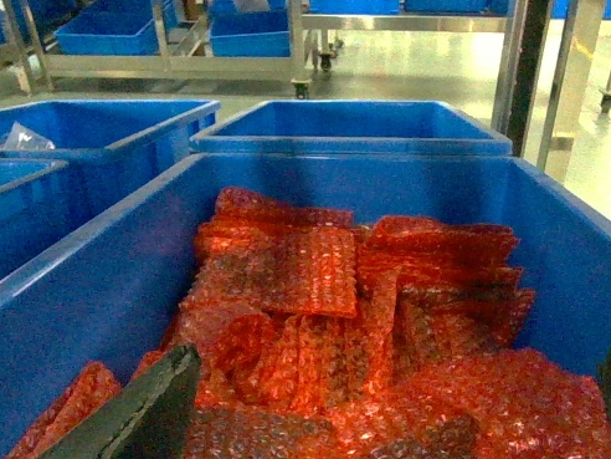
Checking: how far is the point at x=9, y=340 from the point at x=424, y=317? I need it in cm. About 28.5cm.
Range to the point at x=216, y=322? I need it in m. About 0.342m.
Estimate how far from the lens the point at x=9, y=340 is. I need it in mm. About 241mm.
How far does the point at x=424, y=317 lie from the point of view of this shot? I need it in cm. About 40.3cm.
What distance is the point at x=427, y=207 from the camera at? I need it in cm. About 53.7cm.
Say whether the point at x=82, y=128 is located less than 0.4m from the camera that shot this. Nope.
